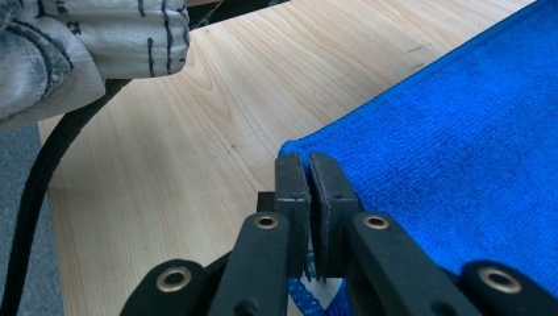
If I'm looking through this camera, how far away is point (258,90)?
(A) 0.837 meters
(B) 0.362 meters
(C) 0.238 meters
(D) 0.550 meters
(C)
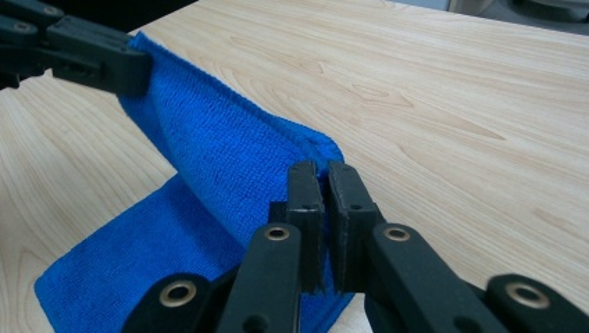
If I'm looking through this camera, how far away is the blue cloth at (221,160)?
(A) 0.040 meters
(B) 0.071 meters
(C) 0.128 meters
(C)
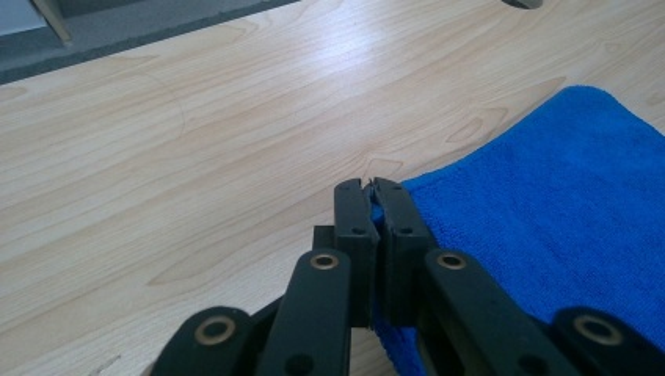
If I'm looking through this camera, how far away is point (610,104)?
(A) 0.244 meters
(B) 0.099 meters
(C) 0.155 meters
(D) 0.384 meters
(A)
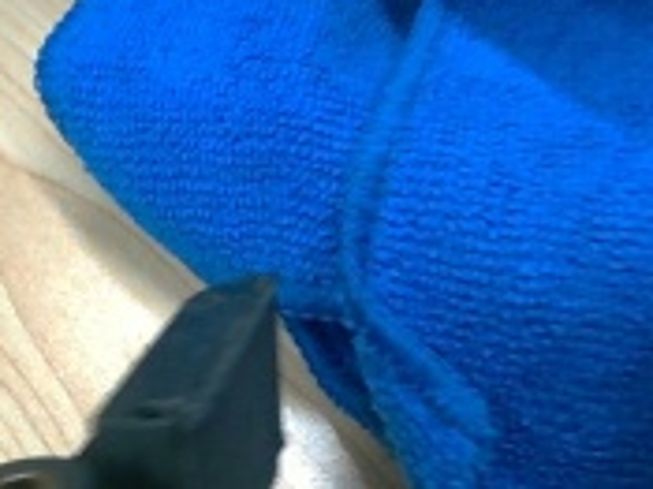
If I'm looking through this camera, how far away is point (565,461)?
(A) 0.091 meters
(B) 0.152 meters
(A)
